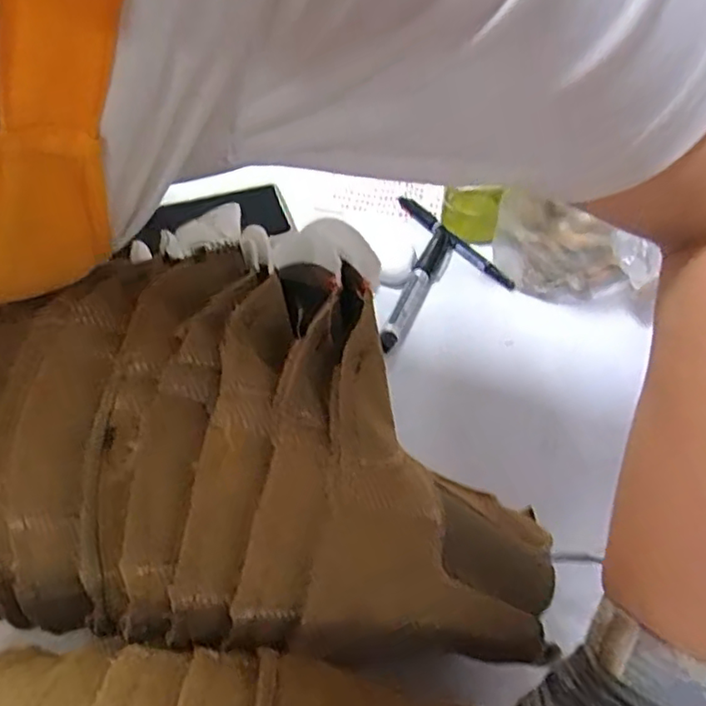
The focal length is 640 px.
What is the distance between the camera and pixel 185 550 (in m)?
0.268

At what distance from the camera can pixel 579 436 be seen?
452 mm

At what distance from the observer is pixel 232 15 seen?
0.604 feet

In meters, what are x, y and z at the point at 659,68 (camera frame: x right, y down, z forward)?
(0.093, -0.086, 0.195)

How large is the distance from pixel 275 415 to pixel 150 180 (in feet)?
0.359

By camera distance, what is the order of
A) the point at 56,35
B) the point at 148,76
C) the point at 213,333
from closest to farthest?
the point at 56,35 < the point at 148,76 < the point at 213,333

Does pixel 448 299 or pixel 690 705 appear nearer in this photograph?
pixel 690 705

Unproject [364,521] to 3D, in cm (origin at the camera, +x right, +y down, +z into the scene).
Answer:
(0.5, 6.9, 26.4)

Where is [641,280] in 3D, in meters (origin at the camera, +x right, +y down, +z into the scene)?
(0.217, -0.055, 0.484)

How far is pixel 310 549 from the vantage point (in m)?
0.264

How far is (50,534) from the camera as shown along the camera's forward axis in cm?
27.4

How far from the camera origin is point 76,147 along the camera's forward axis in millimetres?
216

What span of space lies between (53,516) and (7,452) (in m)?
0.036

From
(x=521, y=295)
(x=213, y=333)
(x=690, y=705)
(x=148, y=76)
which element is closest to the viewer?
(x=148, y=76)

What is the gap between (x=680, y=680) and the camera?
23.1cm

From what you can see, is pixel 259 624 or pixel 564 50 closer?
pixel 564 50

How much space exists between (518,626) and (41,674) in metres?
0.208

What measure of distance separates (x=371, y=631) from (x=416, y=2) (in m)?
0.244

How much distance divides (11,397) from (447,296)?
352 millimetres

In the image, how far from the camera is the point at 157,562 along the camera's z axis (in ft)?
0.884

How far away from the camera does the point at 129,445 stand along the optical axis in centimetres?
27.2

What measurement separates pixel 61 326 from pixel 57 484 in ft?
0.249
